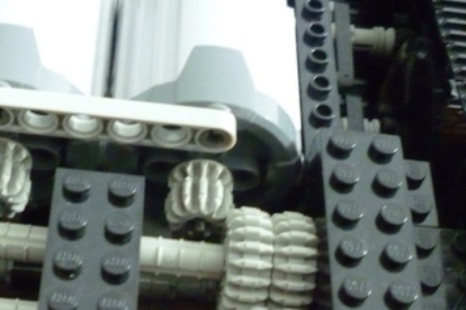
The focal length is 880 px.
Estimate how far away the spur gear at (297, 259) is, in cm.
16.5
